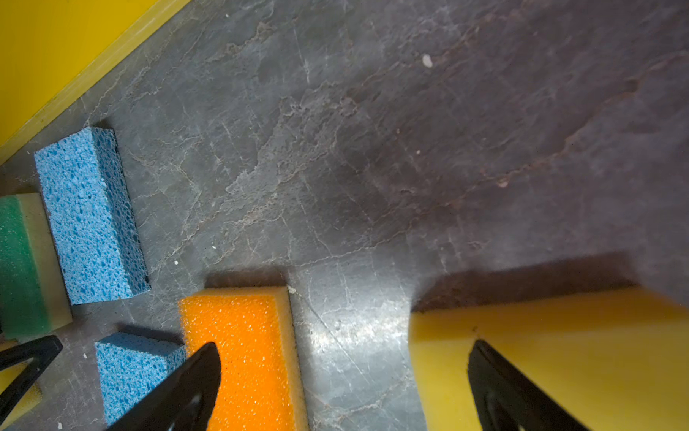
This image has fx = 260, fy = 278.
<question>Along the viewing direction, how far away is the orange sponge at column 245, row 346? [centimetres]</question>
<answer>15.0 centimetres</answer>
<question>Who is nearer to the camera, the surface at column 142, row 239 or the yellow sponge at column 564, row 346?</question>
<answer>the yellow sponge at column 564, row 346</answer>
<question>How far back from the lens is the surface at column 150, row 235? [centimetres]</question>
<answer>19.2 centimetres</answer>
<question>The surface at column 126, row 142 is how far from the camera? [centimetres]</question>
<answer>18.8 centimetres</answer>
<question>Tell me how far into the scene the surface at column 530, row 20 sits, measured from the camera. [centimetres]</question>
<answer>11.0 centimetres</answer>
